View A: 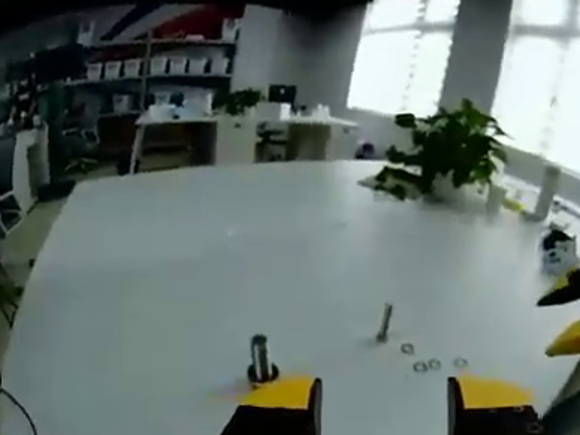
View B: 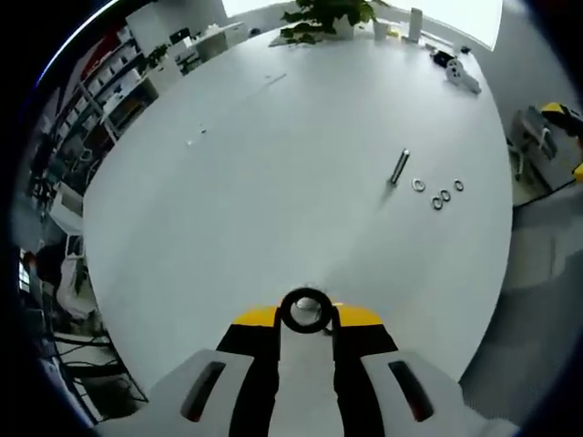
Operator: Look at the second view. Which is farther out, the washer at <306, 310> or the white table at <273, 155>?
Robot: white table
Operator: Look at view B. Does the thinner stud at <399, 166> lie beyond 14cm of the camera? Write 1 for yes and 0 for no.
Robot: 1
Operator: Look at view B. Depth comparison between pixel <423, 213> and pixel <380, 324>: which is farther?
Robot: pixel <423, 213>
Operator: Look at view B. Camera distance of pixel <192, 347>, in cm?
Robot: 18.4
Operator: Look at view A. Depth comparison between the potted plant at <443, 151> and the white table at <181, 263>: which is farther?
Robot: potted plant
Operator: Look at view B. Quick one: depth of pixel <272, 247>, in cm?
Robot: 22.2
